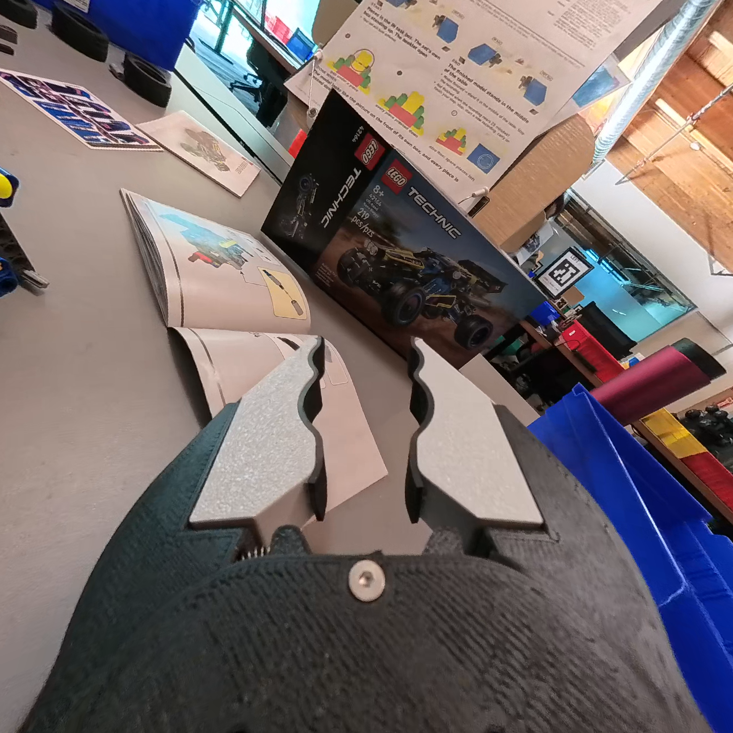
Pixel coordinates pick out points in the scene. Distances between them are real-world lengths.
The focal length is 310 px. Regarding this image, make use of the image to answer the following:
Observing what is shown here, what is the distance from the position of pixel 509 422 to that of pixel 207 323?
181 millimetres

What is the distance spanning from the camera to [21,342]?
0.128m

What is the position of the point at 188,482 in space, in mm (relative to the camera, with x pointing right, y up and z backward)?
(-40, -26, -69)

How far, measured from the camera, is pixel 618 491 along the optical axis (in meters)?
0.207

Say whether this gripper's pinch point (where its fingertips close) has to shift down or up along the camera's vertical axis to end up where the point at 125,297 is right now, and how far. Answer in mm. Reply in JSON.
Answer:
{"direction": "up", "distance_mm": 24}

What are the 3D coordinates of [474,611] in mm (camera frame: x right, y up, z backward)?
(16, -37, -46)

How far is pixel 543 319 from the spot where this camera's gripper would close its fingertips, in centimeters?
171.3

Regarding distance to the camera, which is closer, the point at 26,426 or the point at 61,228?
the point at 26,426

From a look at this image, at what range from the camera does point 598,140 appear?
4.156 m

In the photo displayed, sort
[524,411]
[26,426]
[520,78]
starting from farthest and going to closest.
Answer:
[524,411]
[520,78]
[26,426]

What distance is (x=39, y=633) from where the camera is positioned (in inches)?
3.40

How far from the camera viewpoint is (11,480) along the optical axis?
0.332 ft

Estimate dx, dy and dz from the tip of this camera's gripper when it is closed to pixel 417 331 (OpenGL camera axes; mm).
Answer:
(55, 23, -174)

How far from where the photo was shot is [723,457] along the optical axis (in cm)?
287.3

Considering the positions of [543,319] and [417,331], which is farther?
[543,319]

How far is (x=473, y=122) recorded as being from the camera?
364 millimetres

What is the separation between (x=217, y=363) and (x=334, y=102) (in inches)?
9.43

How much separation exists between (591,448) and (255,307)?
29.7 cm

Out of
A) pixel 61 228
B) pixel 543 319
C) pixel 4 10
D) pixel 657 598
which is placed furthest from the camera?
pixel 543 319

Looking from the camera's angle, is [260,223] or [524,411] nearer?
[260,223]

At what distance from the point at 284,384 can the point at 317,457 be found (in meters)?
0.033

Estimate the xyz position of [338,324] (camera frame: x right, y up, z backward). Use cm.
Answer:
(-2.8, 4.2, -30.7)

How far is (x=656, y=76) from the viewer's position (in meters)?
2.829

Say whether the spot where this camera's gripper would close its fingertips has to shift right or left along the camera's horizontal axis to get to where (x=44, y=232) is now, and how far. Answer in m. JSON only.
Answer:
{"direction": "left", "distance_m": 0.173}

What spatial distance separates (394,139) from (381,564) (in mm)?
444

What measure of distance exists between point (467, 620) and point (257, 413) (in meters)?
0.067

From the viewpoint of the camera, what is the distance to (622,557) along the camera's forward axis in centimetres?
5.7
